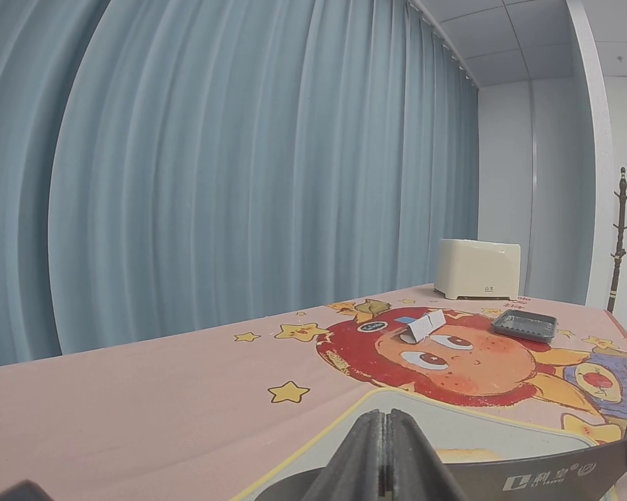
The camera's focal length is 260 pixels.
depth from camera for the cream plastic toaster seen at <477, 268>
22.4 in.
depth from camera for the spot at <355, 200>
50.9 in.
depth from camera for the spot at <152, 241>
31.1 in.
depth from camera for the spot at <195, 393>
8.2 in.
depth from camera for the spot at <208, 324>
34.3 in.
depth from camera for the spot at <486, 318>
15.9 in.
